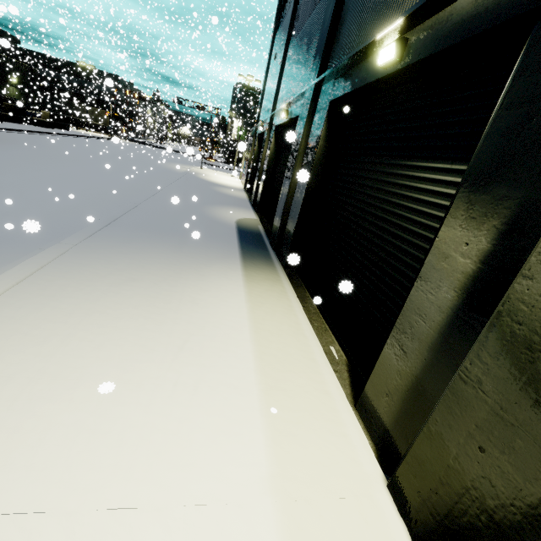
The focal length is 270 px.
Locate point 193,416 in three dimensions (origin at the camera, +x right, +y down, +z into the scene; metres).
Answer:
(-0.83, 1.59, 2.95)

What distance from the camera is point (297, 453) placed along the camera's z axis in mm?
2832

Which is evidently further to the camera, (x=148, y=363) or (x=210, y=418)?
(x=148, y=363)

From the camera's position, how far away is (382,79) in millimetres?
4523

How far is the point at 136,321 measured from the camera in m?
4.15

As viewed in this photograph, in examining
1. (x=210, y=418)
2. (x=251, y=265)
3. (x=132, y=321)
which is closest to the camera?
(x=210, y=418)

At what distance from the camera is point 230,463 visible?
2578 millimetres

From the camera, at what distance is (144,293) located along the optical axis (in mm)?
4910

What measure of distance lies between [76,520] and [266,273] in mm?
5595

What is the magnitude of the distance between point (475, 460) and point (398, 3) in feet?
20.0

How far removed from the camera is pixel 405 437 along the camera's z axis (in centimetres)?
286

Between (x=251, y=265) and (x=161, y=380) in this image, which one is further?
(x=251, y=265)

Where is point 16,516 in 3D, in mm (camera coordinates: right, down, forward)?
(-1816, 1755, 1934)

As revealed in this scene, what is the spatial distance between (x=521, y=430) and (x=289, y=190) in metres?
7.59

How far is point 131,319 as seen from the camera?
4160 mm

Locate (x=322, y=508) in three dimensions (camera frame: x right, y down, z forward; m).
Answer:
(0.47, 2.13, 2.42)

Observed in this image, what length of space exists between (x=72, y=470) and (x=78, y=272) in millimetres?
3772

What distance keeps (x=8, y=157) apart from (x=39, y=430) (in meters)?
17.9

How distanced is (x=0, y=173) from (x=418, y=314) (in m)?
15.5

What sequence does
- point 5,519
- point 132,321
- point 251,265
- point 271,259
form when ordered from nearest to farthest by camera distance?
1. point 5,519
2. point 132,321
3. point 251,265
4. point 271,259

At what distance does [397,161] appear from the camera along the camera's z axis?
4.24 meters

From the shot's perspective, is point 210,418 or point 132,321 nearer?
point 210,418

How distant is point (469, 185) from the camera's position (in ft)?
8.46
